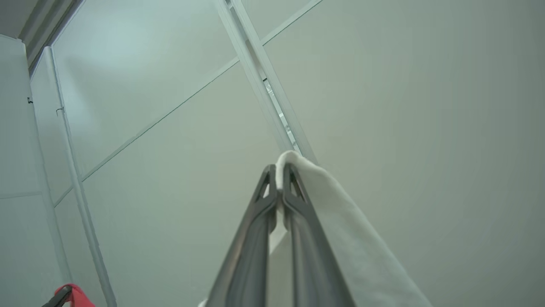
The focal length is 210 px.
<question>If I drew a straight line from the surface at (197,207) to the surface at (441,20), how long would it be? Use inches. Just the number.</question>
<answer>32.8</answer>
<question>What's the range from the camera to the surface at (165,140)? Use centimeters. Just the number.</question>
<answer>74.9</answer>
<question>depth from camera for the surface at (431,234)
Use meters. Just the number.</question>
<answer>0.473</answer>
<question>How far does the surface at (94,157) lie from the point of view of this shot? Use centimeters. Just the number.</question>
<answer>87.4</answer>
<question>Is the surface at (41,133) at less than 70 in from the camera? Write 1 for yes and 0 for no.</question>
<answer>1</answer>
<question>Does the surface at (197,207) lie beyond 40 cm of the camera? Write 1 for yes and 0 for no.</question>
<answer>1</answer>
